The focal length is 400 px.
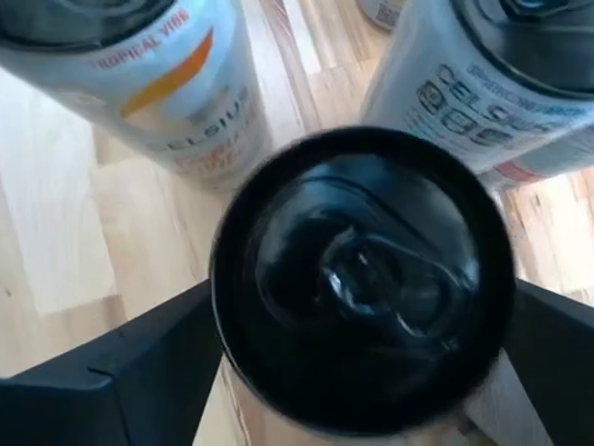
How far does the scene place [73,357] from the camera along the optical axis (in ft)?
0.215

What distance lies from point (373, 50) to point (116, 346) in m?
0.217

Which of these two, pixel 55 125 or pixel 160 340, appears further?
pixel 55 125

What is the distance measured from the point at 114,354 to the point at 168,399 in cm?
1.6

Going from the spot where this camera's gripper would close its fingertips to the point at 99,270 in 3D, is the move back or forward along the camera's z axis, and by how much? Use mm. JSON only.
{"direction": "forward", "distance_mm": 115}

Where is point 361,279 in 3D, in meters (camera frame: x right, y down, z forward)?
(0.012, 0.010, 0.071)

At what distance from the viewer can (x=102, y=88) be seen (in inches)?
3.21

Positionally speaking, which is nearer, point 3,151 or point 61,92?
point 61,92

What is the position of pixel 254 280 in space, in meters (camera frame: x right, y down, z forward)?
(-0.008, 0.011, 0.076)

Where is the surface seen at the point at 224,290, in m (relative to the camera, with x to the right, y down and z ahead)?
(-0.013, 0.013, 0.076)

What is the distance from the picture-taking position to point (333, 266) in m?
0.071

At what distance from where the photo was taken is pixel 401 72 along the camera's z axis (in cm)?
10.7

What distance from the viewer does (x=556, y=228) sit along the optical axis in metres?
0.224

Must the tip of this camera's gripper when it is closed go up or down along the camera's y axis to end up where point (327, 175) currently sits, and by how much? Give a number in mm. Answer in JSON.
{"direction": "up", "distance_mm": 27}

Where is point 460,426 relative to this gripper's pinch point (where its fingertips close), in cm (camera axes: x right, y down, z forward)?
(7.3, 9.5, 10.8)

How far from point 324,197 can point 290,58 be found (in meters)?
0.182

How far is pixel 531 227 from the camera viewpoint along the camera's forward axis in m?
0.224

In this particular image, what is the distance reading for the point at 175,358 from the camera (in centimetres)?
7.7

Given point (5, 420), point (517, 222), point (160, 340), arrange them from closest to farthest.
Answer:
1. point (5, 420)
2. point (160, 340)
3. point (517, 222)

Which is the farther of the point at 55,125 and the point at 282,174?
the point at 55,125

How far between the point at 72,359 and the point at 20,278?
0.193 meters

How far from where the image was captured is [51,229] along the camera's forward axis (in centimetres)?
22.5

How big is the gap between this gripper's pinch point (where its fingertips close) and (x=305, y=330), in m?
0.038

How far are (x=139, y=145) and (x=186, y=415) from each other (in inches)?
3.07

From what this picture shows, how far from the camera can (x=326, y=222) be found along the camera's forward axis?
0.074m

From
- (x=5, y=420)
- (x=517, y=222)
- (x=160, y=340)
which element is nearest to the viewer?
(x=5, y=420)

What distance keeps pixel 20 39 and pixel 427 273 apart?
0.267 ft
